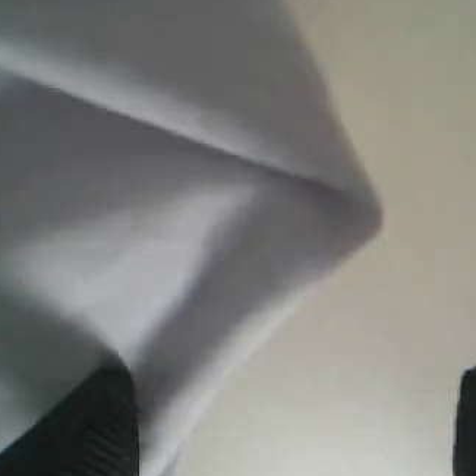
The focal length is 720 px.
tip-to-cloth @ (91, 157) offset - 34 millimeters to the left, then 42 millimeters up, then 14 millimeters forward
